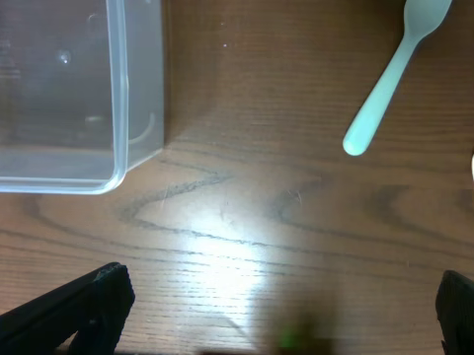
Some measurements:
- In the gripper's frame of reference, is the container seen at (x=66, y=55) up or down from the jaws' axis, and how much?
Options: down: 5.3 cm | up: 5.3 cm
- up: 5.3 cm
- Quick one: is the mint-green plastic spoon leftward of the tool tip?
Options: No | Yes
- No
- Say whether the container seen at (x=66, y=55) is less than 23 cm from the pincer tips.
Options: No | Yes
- No
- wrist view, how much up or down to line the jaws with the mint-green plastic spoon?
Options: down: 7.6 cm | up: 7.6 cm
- up: 7.6 cm
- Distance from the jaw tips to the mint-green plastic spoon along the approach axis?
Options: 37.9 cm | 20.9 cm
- 20.9 cm
